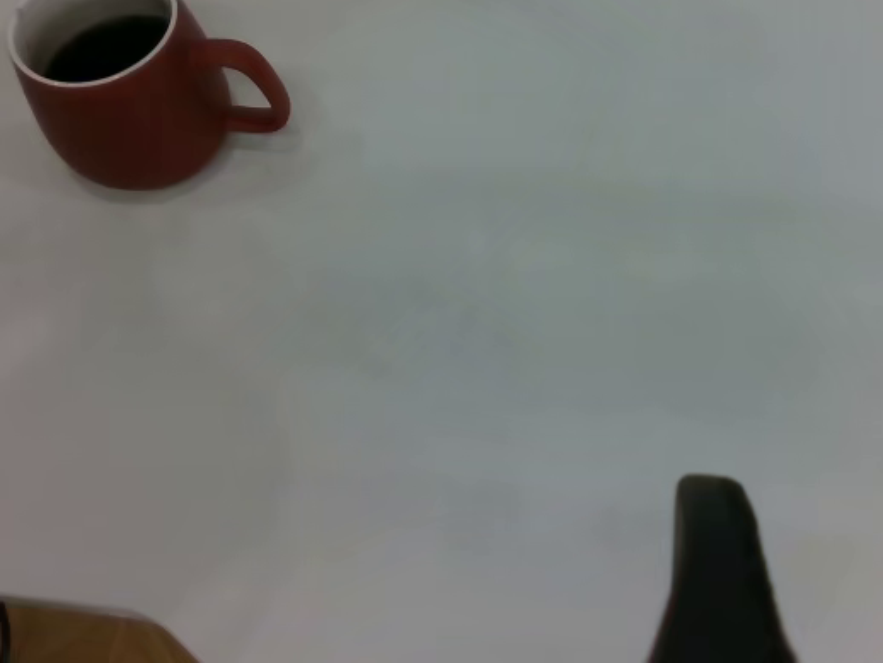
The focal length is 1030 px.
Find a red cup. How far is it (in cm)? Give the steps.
Location: (128, 126)
Edges: (38, 124), (204, 33)
Span in pixels = sqrt((204 - 38)^2 + (124 - 33)^2) = 189 px
Physical span: about 9.2 cm
Distance = focal length * physical span / span in pixels = 1030 * 9.2 / 189 = 50.1 cm
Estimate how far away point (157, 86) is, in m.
0.503
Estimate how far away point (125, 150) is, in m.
0.526
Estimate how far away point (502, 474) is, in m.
0.489
